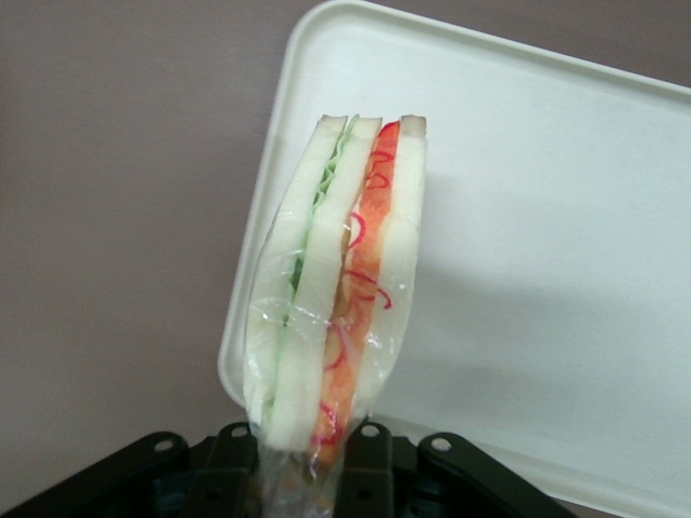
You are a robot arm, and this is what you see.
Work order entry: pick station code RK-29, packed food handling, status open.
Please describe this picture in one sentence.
A black gripper holds a triangular sandwich in clear plastic wrap above a white tray on a brownish-grey surface.
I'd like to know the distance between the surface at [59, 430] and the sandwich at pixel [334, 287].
Best guess: 30.2 cm.
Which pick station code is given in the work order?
The pick station code is RK-29.
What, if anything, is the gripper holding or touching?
The gripper is holding a sandwich in clear plastic wrap.
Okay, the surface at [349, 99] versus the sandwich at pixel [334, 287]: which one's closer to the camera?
It's the sandwich at pixel [334, 287].
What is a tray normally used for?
A tray is normally used for carrying or holding food and other items.
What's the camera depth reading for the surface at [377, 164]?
Somewhere near 16.3 cm.
